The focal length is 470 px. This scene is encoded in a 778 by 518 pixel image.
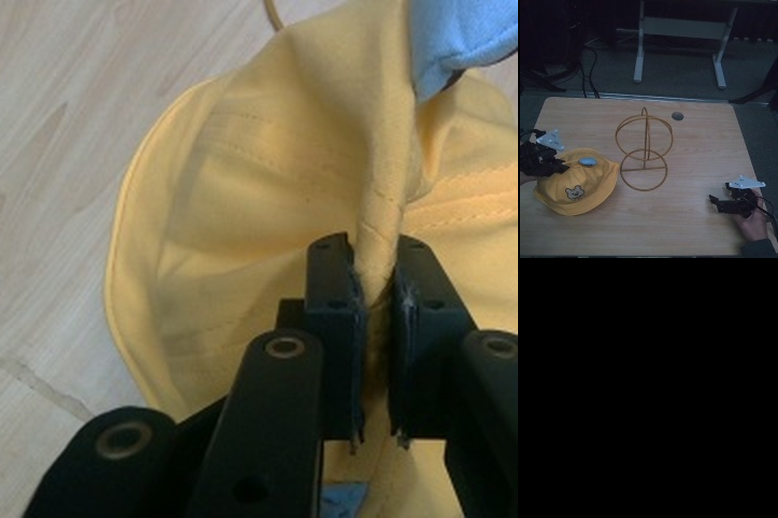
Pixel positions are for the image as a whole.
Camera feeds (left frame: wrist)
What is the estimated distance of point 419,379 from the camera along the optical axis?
7.8 cm

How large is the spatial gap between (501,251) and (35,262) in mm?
278

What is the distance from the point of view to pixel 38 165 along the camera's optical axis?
1.066 ft

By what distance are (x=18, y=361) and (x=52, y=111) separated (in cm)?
16.3

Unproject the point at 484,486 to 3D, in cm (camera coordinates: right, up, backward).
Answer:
(3.2, -3.2, -6.2)

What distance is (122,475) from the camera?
55 mm

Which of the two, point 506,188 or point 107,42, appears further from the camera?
point 107,42

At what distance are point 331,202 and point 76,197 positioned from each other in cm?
22.5

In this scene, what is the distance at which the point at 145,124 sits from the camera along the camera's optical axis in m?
0.315

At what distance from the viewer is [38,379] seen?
0.981 feet

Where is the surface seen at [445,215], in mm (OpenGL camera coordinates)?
(55, 13, -133)

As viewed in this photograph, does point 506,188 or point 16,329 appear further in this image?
point 16,329

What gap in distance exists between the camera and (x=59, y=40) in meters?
0.339

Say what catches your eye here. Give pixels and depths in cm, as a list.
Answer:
- blue ear [474,38]: 8.5 cm

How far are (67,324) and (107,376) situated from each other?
0.133ft

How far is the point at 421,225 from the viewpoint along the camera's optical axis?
13.4 centimetres

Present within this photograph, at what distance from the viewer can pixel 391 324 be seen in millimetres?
91

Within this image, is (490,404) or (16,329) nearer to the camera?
(490,404)
